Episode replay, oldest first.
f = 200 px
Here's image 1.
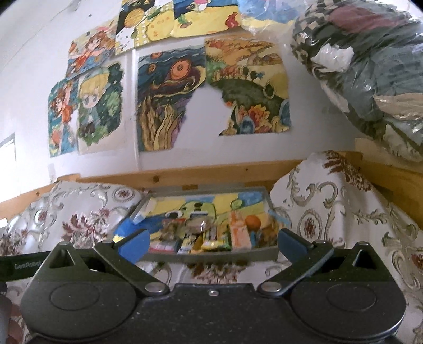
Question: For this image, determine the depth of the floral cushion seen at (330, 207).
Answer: Approximately 0.301 m

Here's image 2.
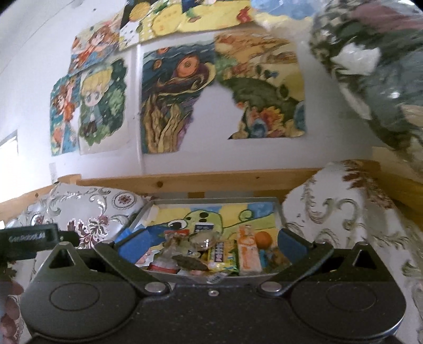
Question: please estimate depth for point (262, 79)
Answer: Approximately 0.529 m

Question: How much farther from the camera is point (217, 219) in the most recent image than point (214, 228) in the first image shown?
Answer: 0.069 m

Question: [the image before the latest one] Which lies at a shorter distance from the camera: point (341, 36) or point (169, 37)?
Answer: Point (341, 36)

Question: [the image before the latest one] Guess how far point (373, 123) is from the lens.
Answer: Approximately 0.308 m

